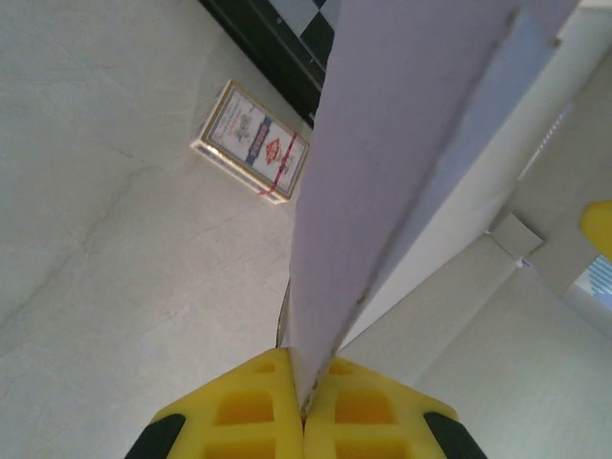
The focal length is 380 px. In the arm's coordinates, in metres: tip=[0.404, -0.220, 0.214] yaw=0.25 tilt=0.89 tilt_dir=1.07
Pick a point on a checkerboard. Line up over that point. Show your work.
Checkerboard: pixel (311, 19)
Where the gripper would land: (109, 322)
Error right in the image ≈ 0.127 m
Error up in the image ≈ 0.243 m
Image right, in the arm's axes = (cos(yaw), sin(yaw)) = (cos(0.25), sin(0.25)) = (0.969, 0.247)
Image up, in the arm's axes = (-sin(yaw), cos(yaw)) = (-0.247, 0.969)
Move = error right * image right + error up * image up = 0.127 * (0.969, 0.247) + 0.243 * (-0.247, 0.969) = (0.063, 0.267) m
Goal = tip + move = (0.404, -0.220) + (0.063, 0.267) = (0.467, 0.047) m
Distance to move = sqrt(0.063^2 + 0.267^2) = 0.274 m
Lined up before the move (within 0.02 m)? 0.274 >= 0.02, so no
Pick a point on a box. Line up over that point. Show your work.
Box: pixel (243, 139)
Where the gripper would land: (109, 322)
Error right in the image ≈ 0.081 m
Error up in the image ≈ 0.135 m
Image right, in the arm's axes = (cos(yaw), sin(yaw)) = (cos(0.25), sin(0.25)) = (0.969, 0.247)
Image up, in the arm's axes = (-sin(yaw), cos(yaw)) = (-0.247, 0.969)
Move = error right * image right + error up * image up = 0.081 * (0.969, 0.247) + 0.135 * (-0.247, 0.969) = (0.045, 0.151) m
Goal = tip + move = (0.404, -0.220) + (0.045, 0.151) = (0.449, -0.069) m
Distance to move = sqrt(0.045^2 + 0.151^2) = 0.158 m
Lined up before the move (within 0.02 m)? 0.158 >= 0.02, so no
